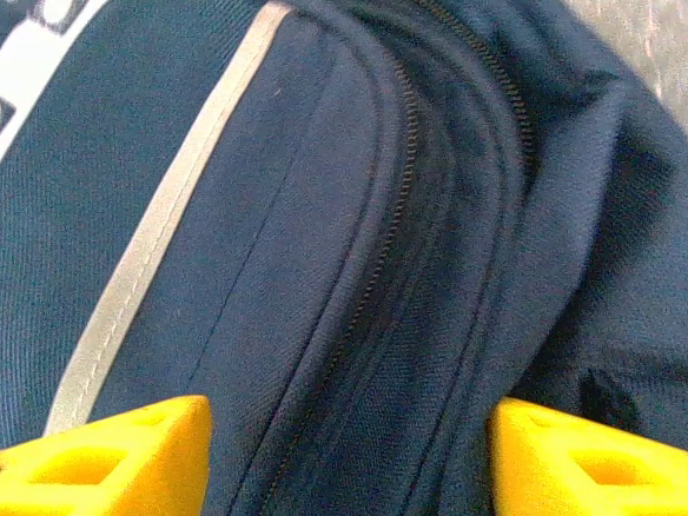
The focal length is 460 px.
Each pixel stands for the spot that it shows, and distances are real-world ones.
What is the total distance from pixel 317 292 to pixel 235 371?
2.6 cm

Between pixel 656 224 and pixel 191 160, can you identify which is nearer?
pixel 656 224

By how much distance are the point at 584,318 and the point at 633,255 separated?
0.67 inches

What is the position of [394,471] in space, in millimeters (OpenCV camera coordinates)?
(10, 43, 94)

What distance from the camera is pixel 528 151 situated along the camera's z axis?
0.104 meters

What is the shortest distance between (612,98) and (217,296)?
0.318ft

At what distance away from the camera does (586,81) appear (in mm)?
97

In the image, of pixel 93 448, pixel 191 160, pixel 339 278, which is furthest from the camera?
pixel 191 160

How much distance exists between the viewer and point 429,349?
9.6 cm

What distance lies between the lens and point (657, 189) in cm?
9.7

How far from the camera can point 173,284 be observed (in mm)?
115

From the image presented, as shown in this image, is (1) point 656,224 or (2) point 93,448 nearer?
(2) point 93,448

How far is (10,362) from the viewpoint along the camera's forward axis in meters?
0.120

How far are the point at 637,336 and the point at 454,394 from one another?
38mm

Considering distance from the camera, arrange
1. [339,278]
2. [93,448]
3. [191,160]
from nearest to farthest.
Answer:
1. [93,448]
2. [339,278]
3. [191,160]

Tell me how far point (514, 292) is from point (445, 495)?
0.042 metres

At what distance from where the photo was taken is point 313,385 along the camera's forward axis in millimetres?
94

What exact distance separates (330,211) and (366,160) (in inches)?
0.53

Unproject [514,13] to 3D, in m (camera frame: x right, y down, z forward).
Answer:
(0.039, -0.056, 0.103)

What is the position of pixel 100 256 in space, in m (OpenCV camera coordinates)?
(-0.065, -0.001, 0.122)

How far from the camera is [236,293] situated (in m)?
0.107

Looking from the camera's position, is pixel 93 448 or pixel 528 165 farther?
pixel 528 165

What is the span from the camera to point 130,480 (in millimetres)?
63
